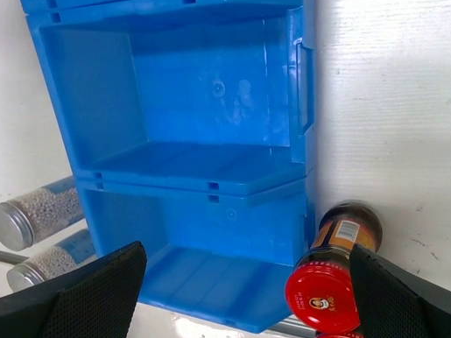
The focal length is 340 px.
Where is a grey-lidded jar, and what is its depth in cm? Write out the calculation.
Location: (24, 220)
Edges: (28, 193), (45, 238)
Apparent size = sqrt((45 - 28)**2 + (238 - 193)**2) = 48 px
Actual size ~ 5.7 cm
Depth = focal length * actual size / apparent size = 340 * 5.7 / 48 = 40.4 cm
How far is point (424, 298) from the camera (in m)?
0.086
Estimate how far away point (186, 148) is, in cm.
39.7
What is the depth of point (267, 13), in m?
0.292
